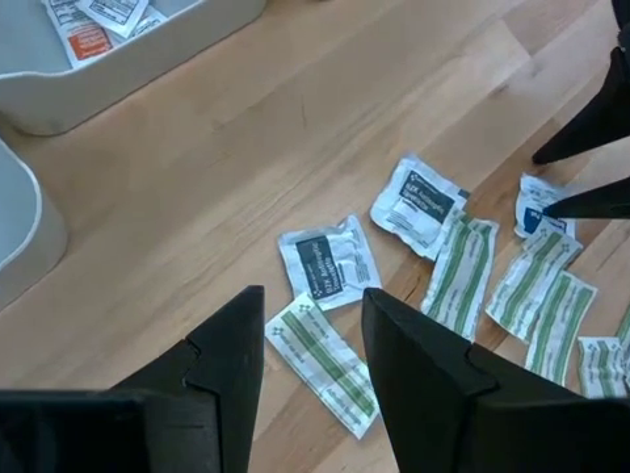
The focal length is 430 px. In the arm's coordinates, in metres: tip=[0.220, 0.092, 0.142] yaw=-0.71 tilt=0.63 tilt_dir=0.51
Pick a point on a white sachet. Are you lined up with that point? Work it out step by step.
White sachet: at (328, 258)
Where the gripper would land if lowered vertically: (235, 330)
Error right in the image ≈ 0.054 m
Error up in the image ≈ 0.043 m
Image right, in the arm's axes = (cos(yaw), sin(yaw)) = (cos(-0.71), sin(-0.71)) = (0.758, -0.652)
Image up, in the arm's axes = (-sin(yaw), cos(yaw)) = (0.652, 0.758)
Move = error right × image right + error up × image up = 0.054 × (0.758, -0.652) + 0.043 × (0.652, 0.758) = (0.069, -0.003) m
Target = tip + move = (0.220, 0.092) + (0.069, -0.003) = (0.289, 0.089) m
Distance to move = √(0.069² + (-0.003)²) = 0.069 m
Lined up (within 0.02 m)? 0.069 ≥ 0.02, so no
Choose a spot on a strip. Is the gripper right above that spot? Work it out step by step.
Strip: at (314, 348)
Where the gripper would land if lowered vertically: (235, 330)
Error right in the image ≈ 0.046 m
Error up in the image ≈ -0.011 m
Image right, in the arm's axes = (cos(yaw), sin(yaw)) = (cos(-0.71), sin(-0.71)) = (0.758, -0.652)
Image up, in the arm's axes = (-sin(yaw), cos(yaw)) = (0.652, 0.758)
Move = error right × image right + error up × image up = 0.046 × (0.758, -0.652) + (-0.011) × (0.652, 0.758) = (0.028, -0.038) m
Target = tip + move = (0.220, 0.092) + (0.028, -0.038) = (0.248, 0.054) m
Distance to move = √(0.028² + (-0.038)²) = 0.047 m
Lined up (within 0.02 m)? 0.047 ≥ 0.02, so no
